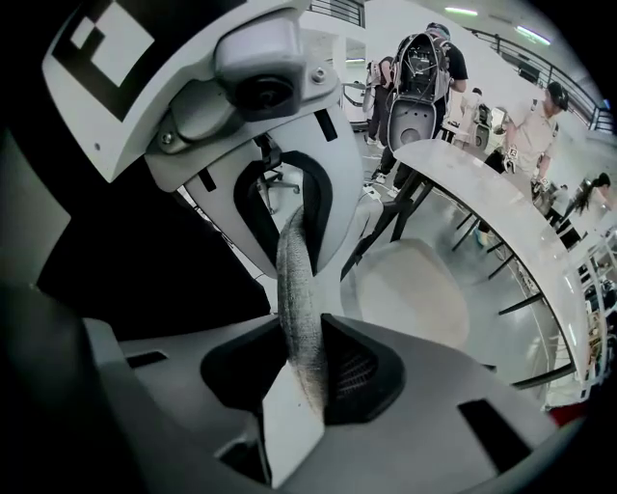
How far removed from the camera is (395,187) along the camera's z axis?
1302mm

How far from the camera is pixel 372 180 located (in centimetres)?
152.3
